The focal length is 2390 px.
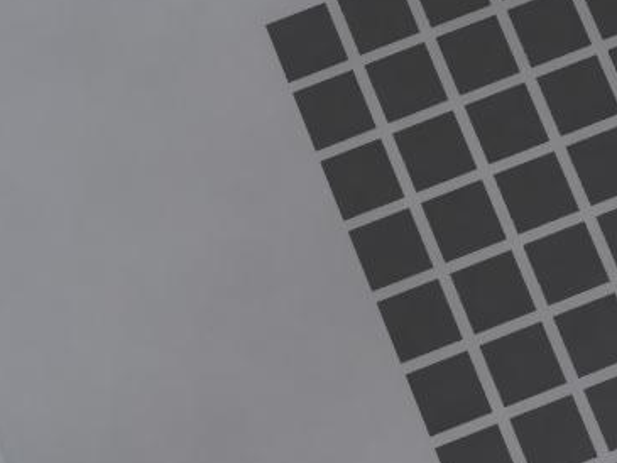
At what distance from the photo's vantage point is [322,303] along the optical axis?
1.892 ft

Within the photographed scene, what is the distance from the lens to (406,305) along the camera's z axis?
1.883 feet

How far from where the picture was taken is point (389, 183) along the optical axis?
0.582 meters

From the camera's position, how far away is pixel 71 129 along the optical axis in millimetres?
592

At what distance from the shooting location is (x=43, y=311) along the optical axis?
22.88 inches

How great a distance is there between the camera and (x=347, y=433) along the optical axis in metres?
0.568

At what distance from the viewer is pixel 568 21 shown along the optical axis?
58.8 cm
